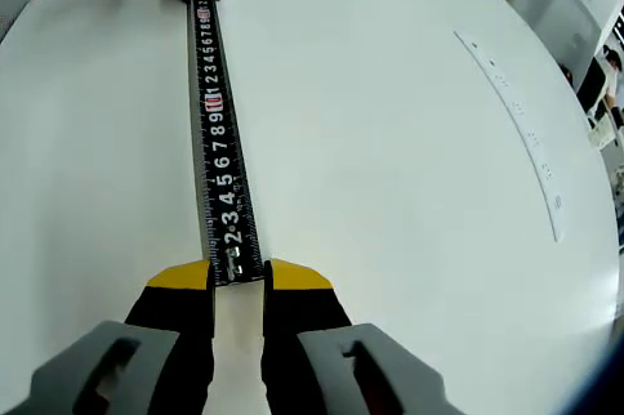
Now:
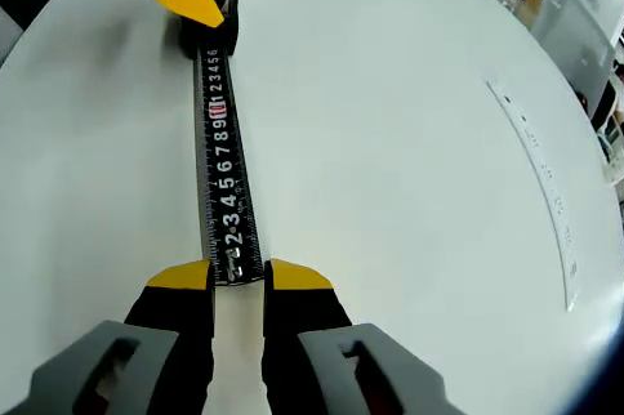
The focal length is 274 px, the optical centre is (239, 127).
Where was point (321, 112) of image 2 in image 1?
[294, 38]
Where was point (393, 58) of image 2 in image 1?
[361, 5]
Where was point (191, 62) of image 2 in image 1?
[185, 9]
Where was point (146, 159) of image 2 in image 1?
[148, 71]
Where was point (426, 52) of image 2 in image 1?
[393, 3]
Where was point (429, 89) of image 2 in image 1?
[394, 29]
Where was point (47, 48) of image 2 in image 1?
[56, 6]
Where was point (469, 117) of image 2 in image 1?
[434, 54]
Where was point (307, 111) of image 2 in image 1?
[282, 37]
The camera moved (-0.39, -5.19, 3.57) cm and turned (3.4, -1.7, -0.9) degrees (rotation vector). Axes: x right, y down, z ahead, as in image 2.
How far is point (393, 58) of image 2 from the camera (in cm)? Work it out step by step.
Same point in image 1: (361, 5)
Lens distortion: too large to triangulate
Depth ≈ 23.4 cm
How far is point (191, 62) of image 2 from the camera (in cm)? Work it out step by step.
Same point in image 1: (185, 9)
Lens distortion: too large to triangulate
Depth ≈ 22.0 cm
